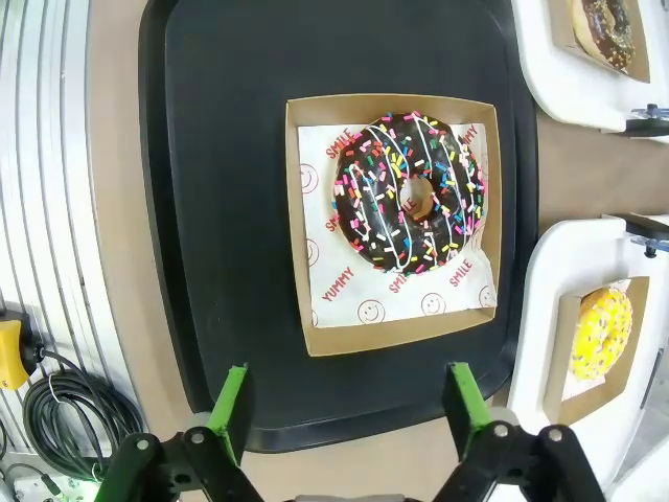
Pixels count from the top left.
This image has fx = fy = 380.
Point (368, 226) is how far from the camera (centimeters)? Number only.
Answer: 19.9
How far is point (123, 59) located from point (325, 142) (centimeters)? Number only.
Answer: 13.9
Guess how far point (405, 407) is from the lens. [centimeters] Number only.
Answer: 28.0
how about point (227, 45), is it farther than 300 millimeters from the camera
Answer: no
